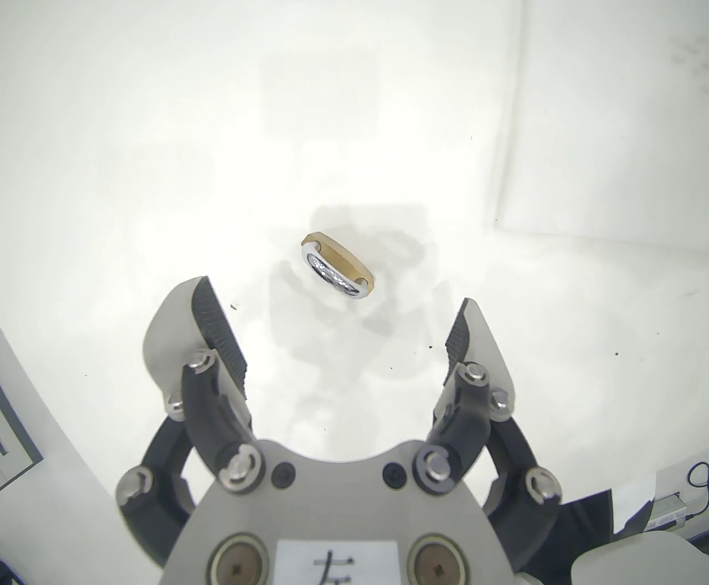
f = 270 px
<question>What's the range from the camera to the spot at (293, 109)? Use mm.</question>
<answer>152mm.</answer>
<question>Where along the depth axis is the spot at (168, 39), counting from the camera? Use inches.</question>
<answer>Looks like 5.8in.</answer>
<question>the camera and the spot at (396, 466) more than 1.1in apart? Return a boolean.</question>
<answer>True</answer>
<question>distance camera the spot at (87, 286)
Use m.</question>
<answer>0.194m, roughly.</answer>
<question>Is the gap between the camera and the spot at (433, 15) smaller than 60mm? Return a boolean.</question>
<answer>False</answer>
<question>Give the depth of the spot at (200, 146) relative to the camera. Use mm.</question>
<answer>Approximately 162mm.</answer>
